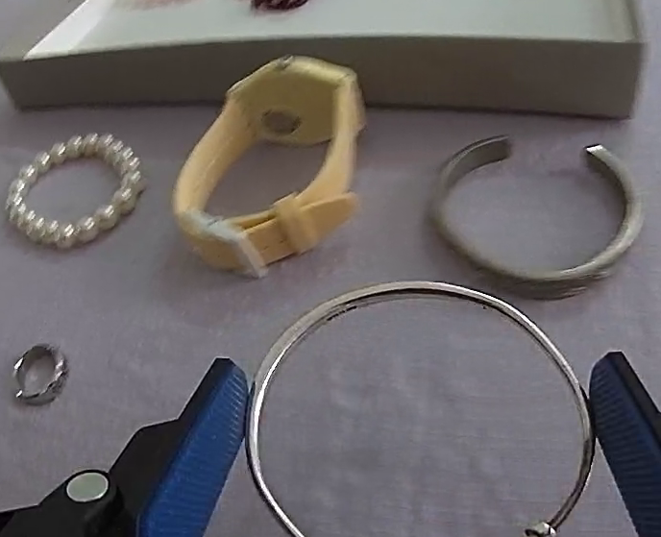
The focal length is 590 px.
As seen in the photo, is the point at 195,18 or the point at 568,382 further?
the point at 195,18

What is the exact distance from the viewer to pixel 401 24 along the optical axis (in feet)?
0.899

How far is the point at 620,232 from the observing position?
0.535 ft

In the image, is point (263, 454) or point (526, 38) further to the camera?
point (526, 38)

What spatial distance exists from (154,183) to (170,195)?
0.013 meters

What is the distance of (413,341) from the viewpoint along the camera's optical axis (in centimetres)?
16.6

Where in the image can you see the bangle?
(416, 438)

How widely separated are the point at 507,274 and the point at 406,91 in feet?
0.305

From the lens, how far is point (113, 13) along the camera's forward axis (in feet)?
1.175

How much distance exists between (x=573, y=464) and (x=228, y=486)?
0.089 meters

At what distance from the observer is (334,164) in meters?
0.185

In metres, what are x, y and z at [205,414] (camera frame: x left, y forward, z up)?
(0.021, 0.095, -0.024)

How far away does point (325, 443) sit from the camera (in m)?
0.152

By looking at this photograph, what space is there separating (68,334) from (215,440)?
12.0 cm

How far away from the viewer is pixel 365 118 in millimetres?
232

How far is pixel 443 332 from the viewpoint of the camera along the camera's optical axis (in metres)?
0.165

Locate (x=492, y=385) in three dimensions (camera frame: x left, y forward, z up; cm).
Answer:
(-4.2, 15.2, -3.2)

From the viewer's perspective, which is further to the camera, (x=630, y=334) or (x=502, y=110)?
(x=502, y=110)
